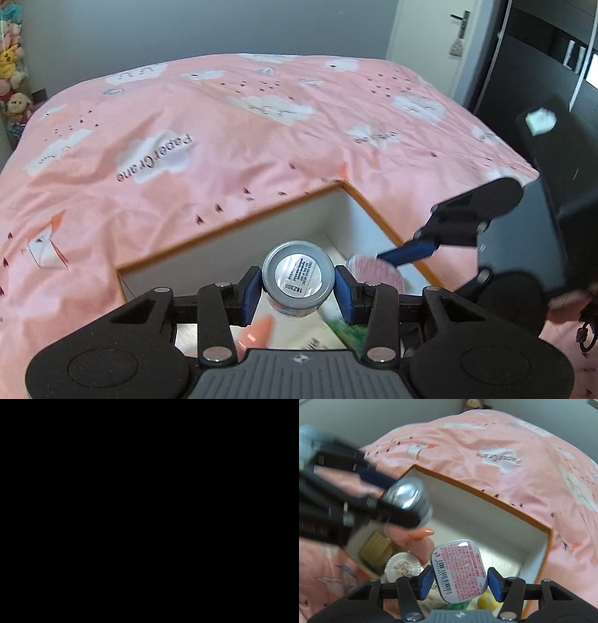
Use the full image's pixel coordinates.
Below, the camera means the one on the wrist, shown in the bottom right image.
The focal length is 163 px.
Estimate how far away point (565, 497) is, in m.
0.443
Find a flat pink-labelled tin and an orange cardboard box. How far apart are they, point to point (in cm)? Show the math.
Flat pink-labelled tin: at (460, 569), depth: about 13.2 cm
Orange cardboard box: at (549, 537), depth: about 24.8 cm
Gap across the image: about 15.3 cm
Depth gap = 24.8 - 13.2 = 11.6 cm
Straight-line distance = sqrt(gap across the image^2 + depth gap^2) = sqrt(15.3^2 + 11.6^2) = 19.2 cm
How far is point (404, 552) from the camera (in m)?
0.304
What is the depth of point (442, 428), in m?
0.576
